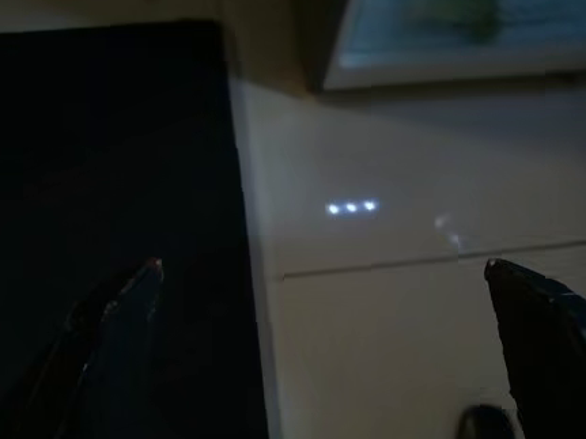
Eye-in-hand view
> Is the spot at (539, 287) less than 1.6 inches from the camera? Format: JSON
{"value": false}
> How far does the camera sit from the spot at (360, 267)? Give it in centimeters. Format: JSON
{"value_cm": 70.5}
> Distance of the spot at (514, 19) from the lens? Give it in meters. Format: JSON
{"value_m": 0.675}
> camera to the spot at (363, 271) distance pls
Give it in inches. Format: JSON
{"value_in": 27.7}
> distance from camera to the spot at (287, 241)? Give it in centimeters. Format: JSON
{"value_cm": 70.4}
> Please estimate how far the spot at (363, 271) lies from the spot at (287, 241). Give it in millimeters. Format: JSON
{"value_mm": 105}
